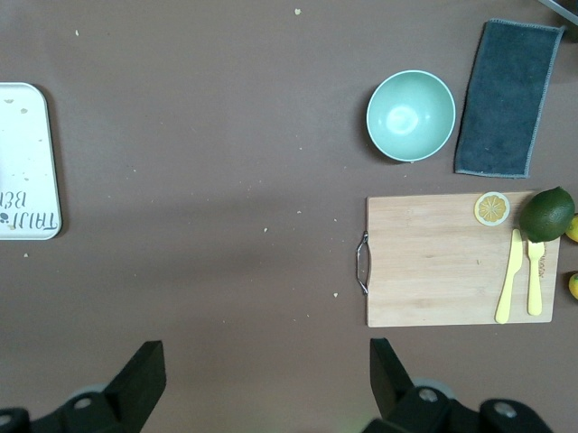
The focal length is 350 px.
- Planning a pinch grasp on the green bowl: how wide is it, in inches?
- Approximately 5.1 inches
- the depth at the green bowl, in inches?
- Approximately 21.8 inches
